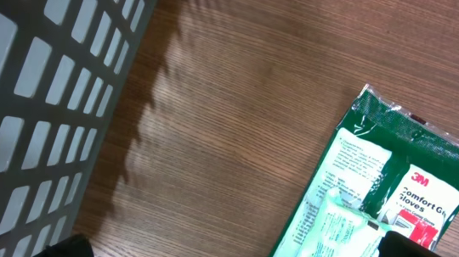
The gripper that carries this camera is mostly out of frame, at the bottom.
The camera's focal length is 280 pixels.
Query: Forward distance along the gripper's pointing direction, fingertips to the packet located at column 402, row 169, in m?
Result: 0.149 m or so.
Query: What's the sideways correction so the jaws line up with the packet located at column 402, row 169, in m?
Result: Around 0.154 m right.
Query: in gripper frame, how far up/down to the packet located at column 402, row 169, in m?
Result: The gripper should go 0.053 m down.
